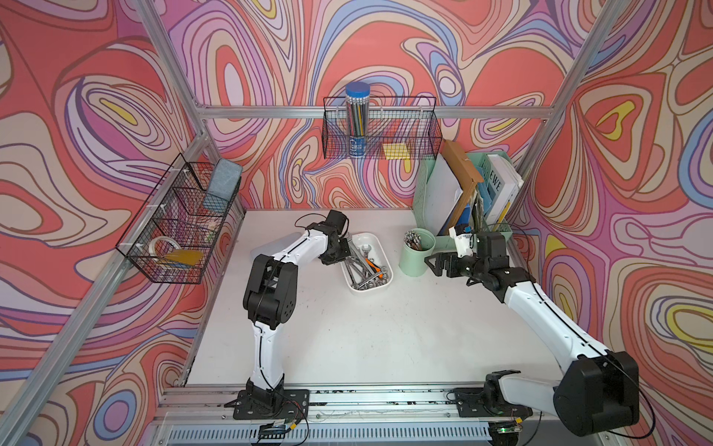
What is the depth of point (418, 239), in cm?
89.2
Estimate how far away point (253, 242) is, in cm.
111.6
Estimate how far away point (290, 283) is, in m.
0.541
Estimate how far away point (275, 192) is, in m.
1.193
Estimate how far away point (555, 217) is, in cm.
92.2
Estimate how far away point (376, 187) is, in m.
1.187
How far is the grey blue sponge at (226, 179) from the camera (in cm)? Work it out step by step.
True size ≈ 11.3 cm
Opposite edges: (219, 196), (233, 162)
Size in the image = sqrt((233 - 219)^2 + (196 - 162)^2) = 37 px
Focal length ≈ 270 px
Depth = focal length * true size / size in the image = 270 * 11.3 / 37 = 82.5 cm
